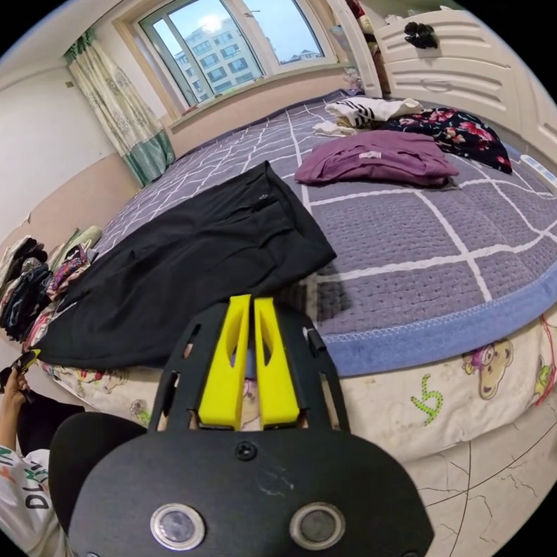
From this vantage point, how far off is point <181, 196>, in m?
0.822

From this vantage point, how far off is point <266, 248>, in m?
0.310

From this vantage point, how far off is point <232, 260>, in m?
0.317

From this vantage point, how far off is point <116, 401>, in m?
0.229

From this vantage point, how far off is point <309, 163>, in m?
0.474

From this vantage point, how far off is point <119, 305>, in m?
0.347

Depth of point <102, 328> from the viewer, in m?
0.325

Calculate the distance from point <116, 401> to point <102, 328>. (in m)
0.182

